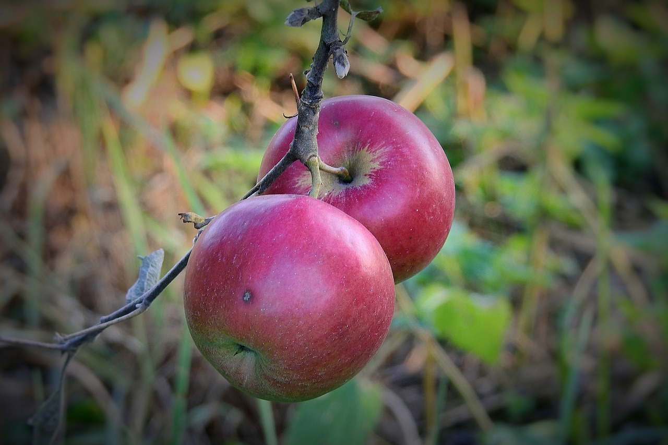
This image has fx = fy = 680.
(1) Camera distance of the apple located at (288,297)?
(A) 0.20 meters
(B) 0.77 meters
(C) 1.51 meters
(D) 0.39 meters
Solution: A
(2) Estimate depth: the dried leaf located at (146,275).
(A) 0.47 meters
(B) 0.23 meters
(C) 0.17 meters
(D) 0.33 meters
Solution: B
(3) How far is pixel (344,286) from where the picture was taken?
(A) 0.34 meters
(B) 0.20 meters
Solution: B
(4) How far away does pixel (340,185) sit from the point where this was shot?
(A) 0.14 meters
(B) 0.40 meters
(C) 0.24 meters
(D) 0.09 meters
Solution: C
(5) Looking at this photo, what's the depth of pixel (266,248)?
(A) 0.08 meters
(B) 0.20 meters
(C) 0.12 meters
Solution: B
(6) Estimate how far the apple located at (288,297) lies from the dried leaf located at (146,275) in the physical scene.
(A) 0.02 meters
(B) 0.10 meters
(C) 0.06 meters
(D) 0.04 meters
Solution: C
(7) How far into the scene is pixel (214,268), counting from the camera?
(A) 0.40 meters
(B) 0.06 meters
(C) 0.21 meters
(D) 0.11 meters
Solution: C
